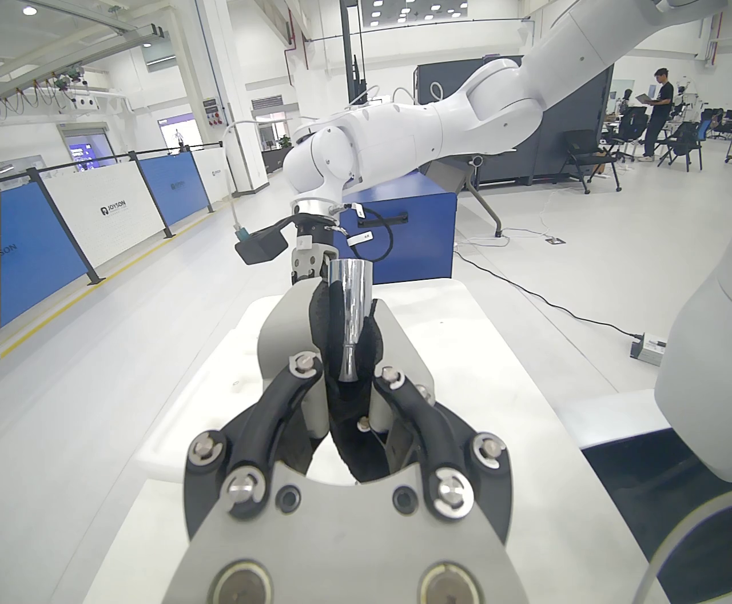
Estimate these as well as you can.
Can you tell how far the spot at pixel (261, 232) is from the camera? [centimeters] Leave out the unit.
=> 32.2
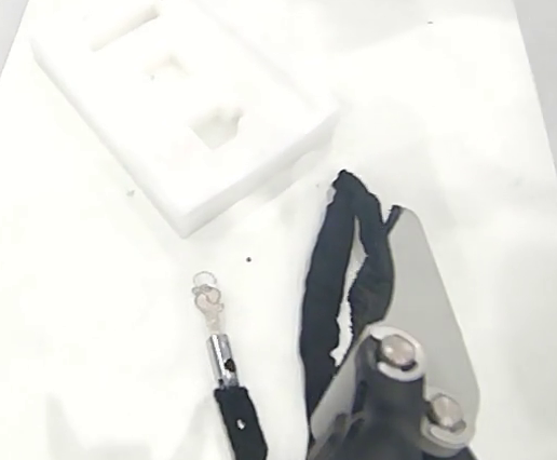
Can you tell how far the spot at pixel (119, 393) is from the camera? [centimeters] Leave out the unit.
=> 43.0
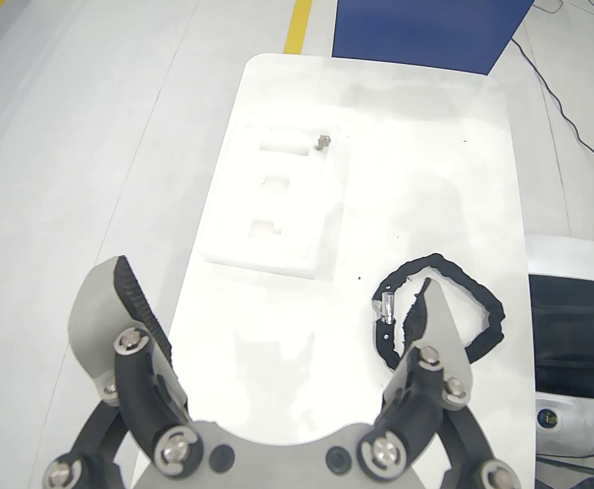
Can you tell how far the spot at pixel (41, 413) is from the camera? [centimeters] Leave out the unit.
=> 90.7
